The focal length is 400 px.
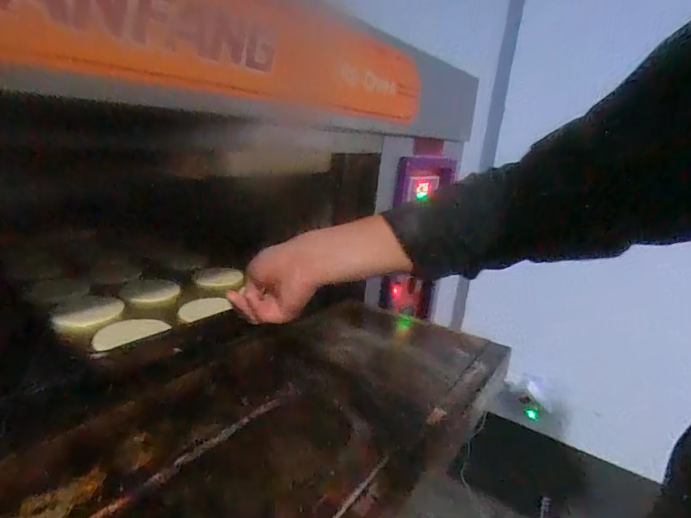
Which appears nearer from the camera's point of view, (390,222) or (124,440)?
(124,440)

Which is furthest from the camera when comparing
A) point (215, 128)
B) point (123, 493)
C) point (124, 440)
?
point (215, 128)

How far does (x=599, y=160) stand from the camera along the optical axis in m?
0.391

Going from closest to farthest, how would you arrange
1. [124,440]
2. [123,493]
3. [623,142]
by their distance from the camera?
[123,493]
[124,440]
[623,142]

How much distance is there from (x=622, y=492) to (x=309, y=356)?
49.10 inches

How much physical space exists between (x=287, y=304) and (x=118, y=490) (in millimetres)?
239

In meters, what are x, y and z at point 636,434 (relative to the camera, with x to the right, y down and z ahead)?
(0.677, 0.413, 1.023)

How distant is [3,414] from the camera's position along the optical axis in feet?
1.126

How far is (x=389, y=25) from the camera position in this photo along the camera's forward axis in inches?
17.67

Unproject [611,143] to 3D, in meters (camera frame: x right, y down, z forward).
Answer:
(0.231, -0.102, 0.381)

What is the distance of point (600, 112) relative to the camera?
0.368m

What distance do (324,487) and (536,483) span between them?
49.50 inches

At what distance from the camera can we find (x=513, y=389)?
1230mm

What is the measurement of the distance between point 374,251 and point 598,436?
3.207 feet

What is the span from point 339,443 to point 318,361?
5.60 inches

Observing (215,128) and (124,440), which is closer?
(124,440)

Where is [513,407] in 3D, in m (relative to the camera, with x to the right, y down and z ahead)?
(0.489, 0.440, 1.251)

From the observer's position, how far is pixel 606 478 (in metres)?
1.271

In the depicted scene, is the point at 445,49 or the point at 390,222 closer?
the point at 390,222

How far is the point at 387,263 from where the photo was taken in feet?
1.493

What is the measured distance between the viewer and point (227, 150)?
55.6 cm

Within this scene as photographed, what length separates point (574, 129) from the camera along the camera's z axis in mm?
383

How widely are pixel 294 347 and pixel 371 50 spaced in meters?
0.390
